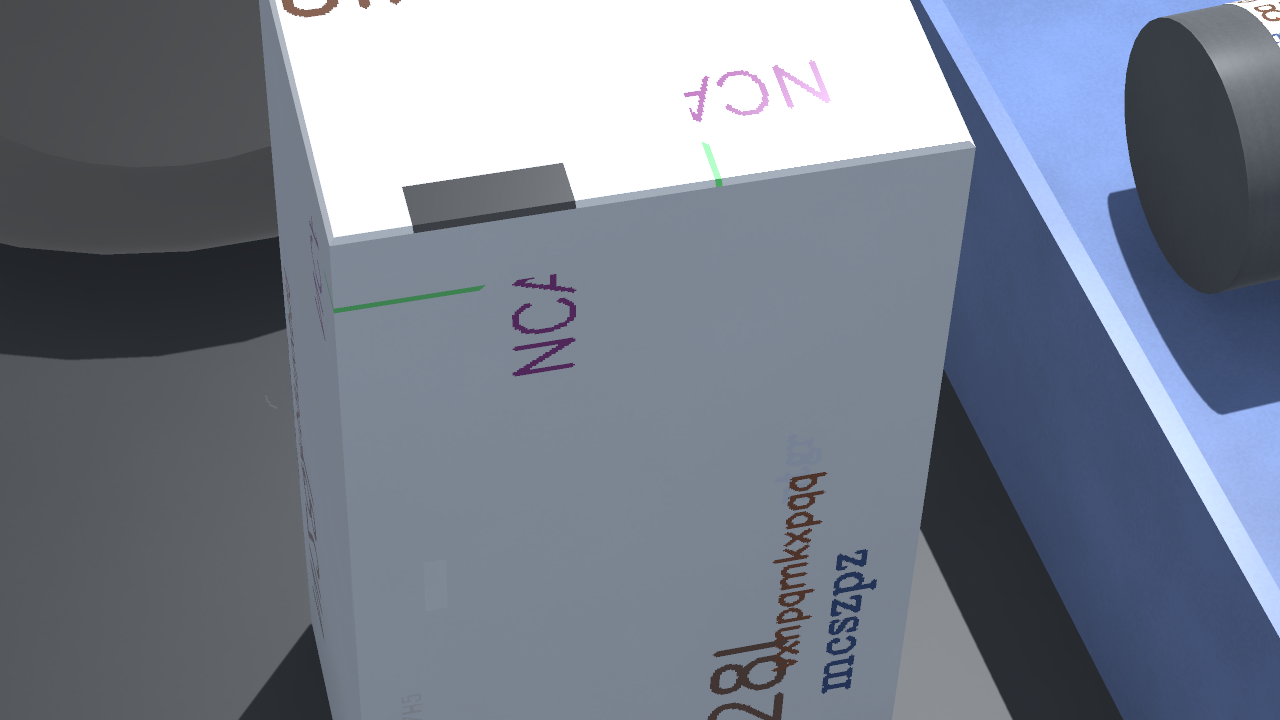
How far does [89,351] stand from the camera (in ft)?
2.162

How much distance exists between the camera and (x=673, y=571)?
51.4 centimetres

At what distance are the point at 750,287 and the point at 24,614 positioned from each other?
208 millimetres

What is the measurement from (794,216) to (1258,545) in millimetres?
206

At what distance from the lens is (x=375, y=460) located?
476mm

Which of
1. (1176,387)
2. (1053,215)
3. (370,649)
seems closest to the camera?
(370,649)

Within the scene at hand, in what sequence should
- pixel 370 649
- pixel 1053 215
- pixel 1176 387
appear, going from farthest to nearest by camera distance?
pixel 1176 387
pixel 1053 215
pixel 370 649

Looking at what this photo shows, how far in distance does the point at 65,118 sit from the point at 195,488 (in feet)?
0.361

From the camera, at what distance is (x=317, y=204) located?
0.448 meters

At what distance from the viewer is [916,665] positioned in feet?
2.001

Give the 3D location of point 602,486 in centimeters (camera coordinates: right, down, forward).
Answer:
(-0.6, 2.0, 49.4)

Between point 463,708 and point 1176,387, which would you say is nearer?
point 463,708

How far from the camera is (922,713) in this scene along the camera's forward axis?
60.2 centimetres

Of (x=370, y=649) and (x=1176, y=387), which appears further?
(x=1176, y=387)

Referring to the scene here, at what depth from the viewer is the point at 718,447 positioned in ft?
1.619

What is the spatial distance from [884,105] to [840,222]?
0.018 metres

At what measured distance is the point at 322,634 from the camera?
58.6cm

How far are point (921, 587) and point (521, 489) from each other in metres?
0.155

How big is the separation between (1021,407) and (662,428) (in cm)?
15.2

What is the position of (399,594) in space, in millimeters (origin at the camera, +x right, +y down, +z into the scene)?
(-38, 37, 502)

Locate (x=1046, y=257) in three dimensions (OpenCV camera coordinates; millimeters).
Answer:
(76, -19, 590)

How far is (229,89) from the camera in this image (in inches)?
27.87

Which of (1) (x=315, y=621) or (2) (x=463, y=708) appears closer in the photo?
(2) (x=463, y=708)
